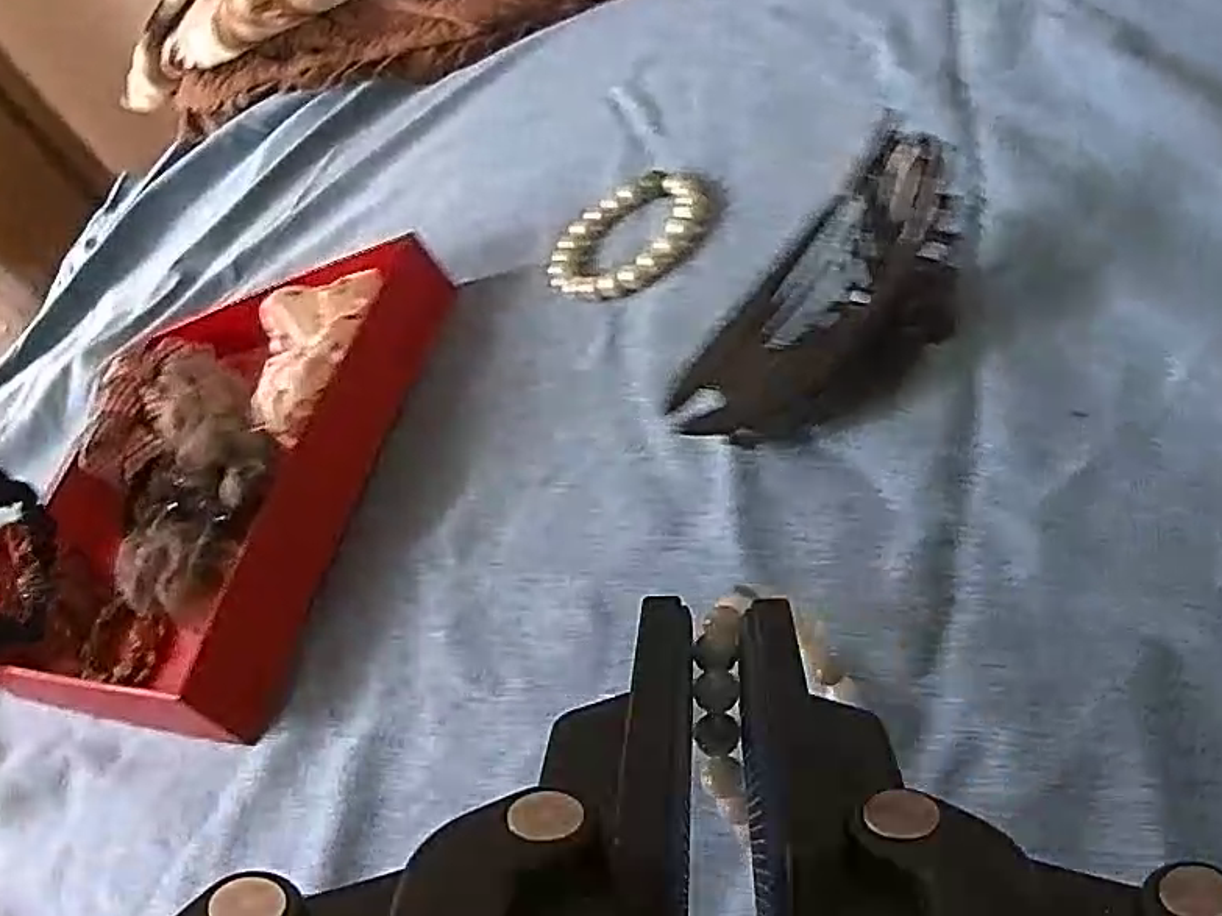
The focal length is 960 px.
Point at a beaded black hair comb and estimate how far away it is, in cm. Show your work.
Position in the image: (840, 320)
Endpoints: (778, 261), (910, 369)
Apparent size = √((910 - 778)² + (369 - 261)²) = 171 px
Actual size ≈ 5.0 cm
Depth = focal length × actual size / apparent size = 960 × 5.0 / 171 = 28.1 cm
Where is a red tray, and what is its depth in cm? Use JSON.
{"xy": [216, 679], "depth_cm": 28.7}
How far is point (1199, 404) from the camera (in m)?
0.215
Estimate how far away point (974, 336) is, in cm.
27.1
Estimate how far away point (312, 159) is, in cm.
69.7
